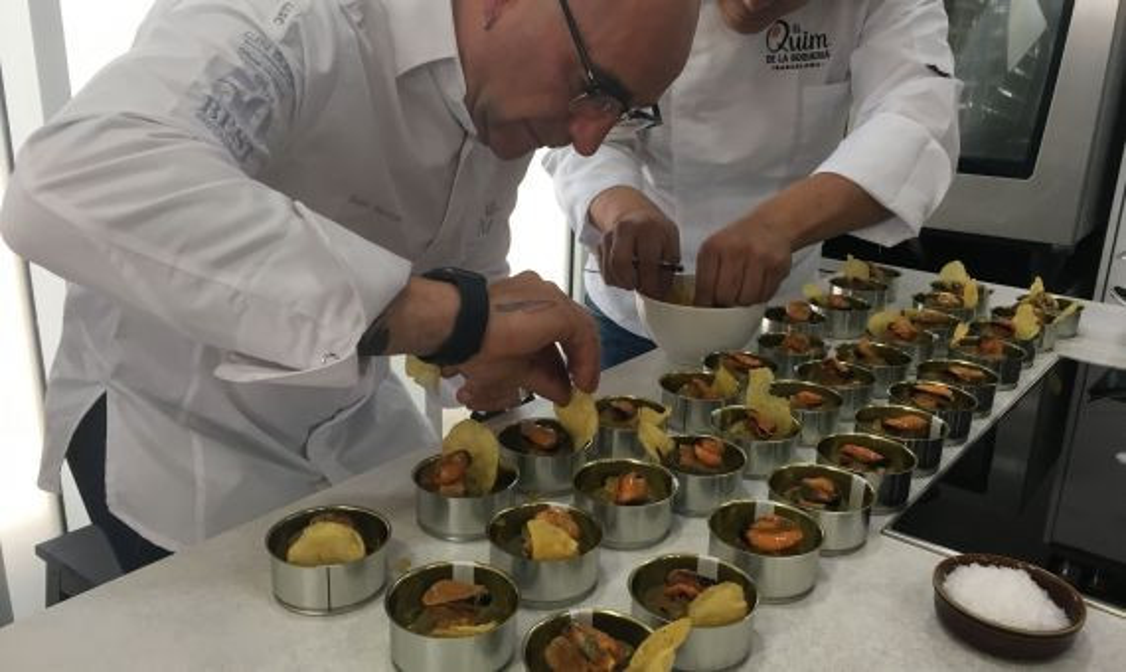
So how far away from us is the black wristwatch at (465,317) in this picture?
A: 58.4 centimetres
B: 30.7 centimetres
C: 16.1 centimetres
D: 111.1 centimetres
D
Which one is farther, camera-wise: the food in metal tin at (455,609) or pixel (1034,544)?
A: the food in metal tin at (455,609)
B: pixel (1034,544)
B
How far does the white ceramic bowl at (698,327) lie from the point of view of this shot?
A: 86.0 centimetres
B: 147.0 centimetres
B
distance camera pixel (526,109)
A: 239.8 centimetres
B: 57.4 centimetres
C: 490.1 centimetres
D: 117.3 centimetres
D
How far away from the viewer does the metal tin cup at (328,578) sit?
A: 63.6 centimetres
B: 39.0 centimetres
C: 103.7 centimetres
C
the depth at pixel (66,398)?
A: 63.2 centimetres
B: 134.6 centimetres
B
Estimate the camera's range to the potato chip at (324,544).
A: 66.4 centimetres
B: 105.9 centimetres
B
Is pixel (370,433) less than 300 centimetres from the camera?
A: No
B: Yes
B
